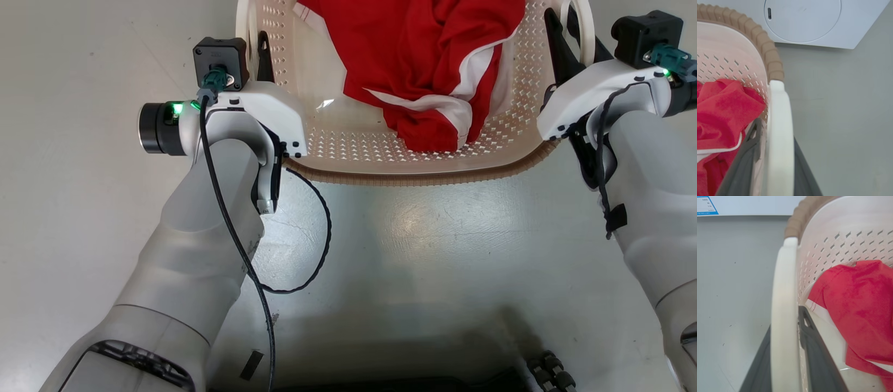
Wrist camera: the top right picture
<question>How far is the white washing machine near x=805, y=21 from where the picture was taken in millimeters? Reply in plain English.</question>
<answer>Approximately 221 mm.</answer>
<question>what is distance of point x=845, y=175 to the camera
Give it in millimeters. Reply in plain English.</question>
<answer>Close to 186 mm.</answer>
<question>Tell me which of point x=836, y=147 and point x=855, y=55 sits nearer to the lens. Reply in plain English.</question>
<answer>Point x=836, y=147, it seems.</answer>
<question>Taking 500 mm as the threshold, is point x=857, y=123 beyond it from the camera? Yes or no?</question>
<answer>no</answer>
